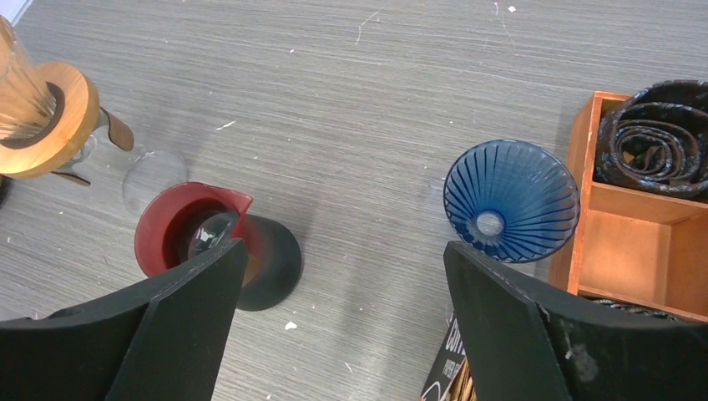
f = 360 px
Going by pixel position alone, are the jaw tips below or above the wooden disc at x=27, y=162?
In the frame, the jaw tips are below the wooden disc at x=27, y=162.
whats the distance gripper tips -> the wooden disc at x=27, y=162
Looks like 26.6 centimetres.
